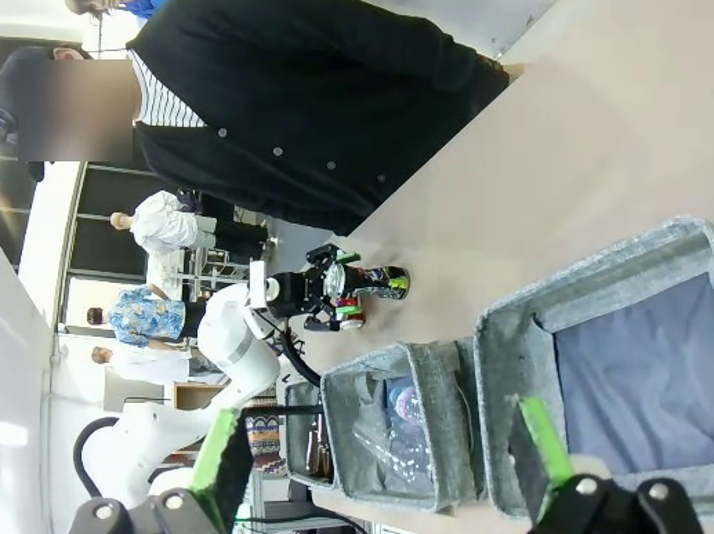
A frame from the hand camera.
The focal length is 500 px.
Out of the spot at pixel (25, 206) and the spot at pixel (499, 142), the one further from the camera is the spot at pixel (25, 206).
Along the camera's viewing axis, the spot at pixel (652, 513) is 8.9 centimeters out.
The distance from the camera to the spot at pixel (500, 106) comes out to 63.9 centimeters.
